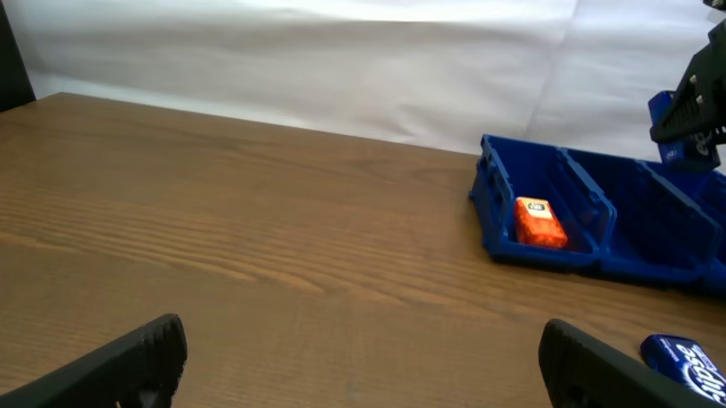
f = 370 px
Input: Figure out whether the orange candy lies left or right of the hand.
Output: The orange candy is positioned to the gripper's right.
Input: Along the gripper's forward direction, how far do the fingertips have left to the orange candy?
Output: Along the gripper's pointing direction, the orange candy lies ahead of the fingertips by 26.2 cm.
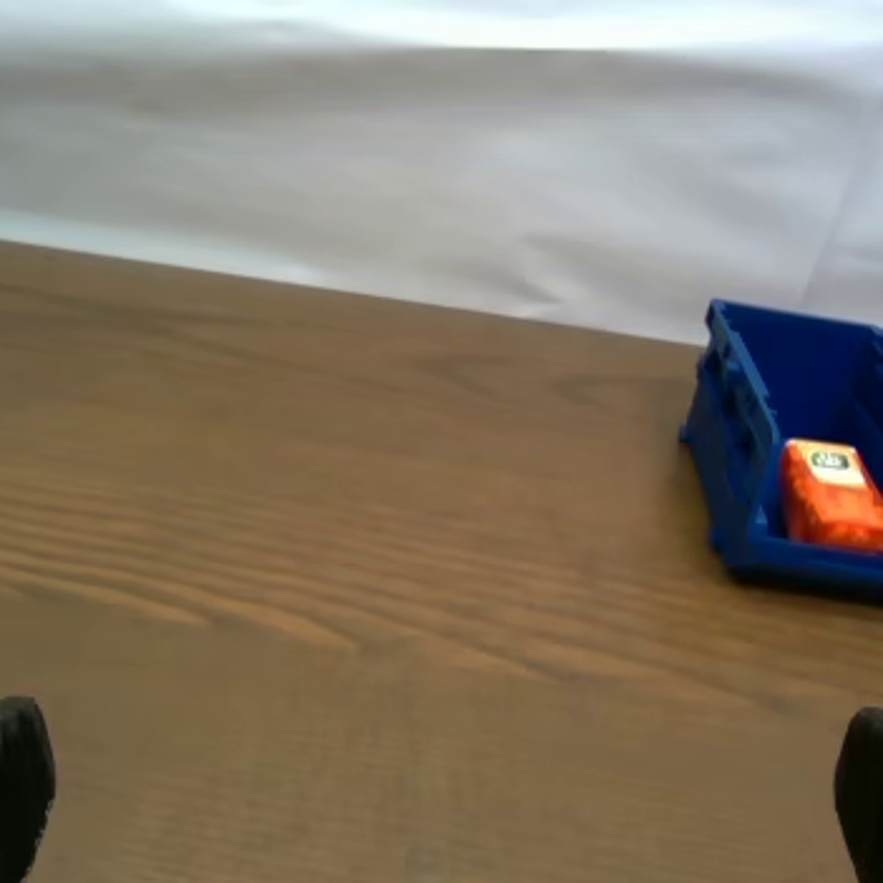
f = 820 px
Input: Figure out whether the orange candy lies left or right of the hand.
Output: The orange candy is positioned to the gripper's right.
Input: Along the gripper's forward direction, how far do the fingertips have left to the blue three-compartment tray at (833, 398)?
Output: Along the gripper's pointing direction, the blue three-compartment tray lies ahead of the fingertips by 38.1 cm.
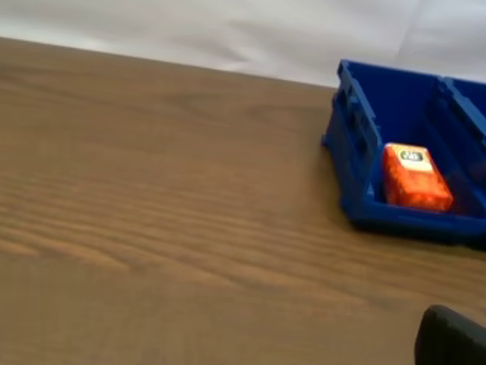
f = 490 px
Input: Figure out whether the orange candy lies left or right of the hand.
Output: The orange candy is positioned to the gripper's right.
Input: Along the gripper's forward direction, how far do the fingertips have left to the orange candy?
Output: Along the gripper's pointing direction, the orange candy lies ahead of the fingertips by 26.1 cm.
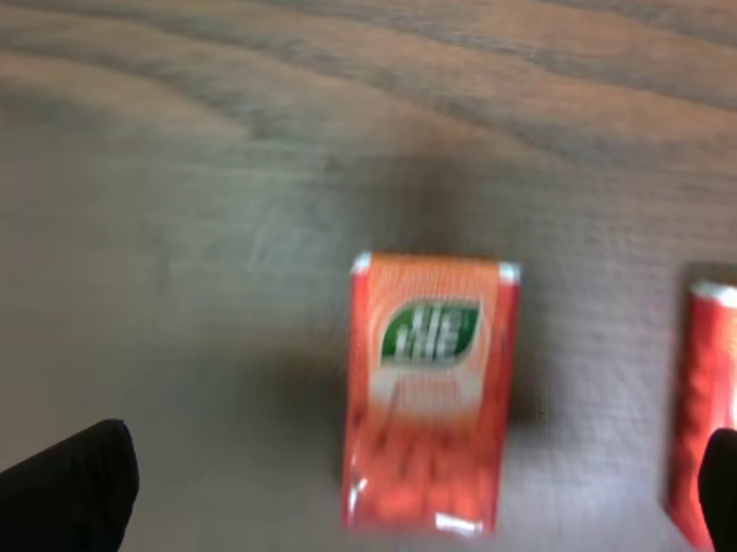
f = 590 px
Input: Along the gripper's forward direction, how far do the fingertips have left to the candy box at (431, 315)?
Output: Along the gripper's pointing direction, the candy box at (431, 315) lies ahead of the fingertips by 3.7 cm.
